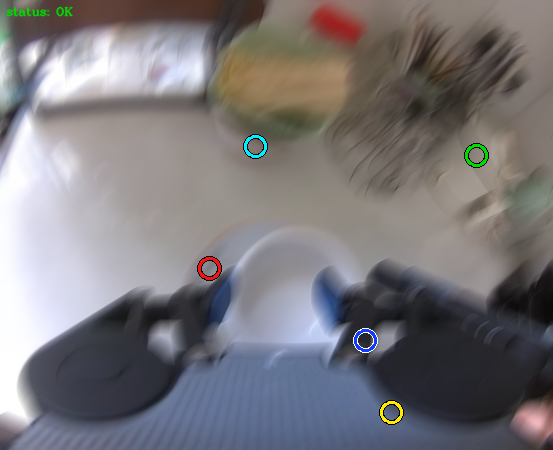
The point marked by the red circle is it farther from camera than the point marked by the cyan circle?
No
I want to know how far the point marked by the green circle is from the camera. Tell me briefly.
Maybe 39.8 cm.
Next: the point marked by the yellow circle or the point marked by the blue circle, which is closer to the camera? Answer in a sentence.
The point marked by the yellow circle is closer to the camera.
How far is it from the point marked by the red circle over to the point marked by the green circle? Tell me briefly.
Around 52.6 cm.
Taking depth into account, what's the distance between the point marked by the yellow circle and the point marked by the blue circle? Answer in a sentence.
They're about 2.8 cm apart.
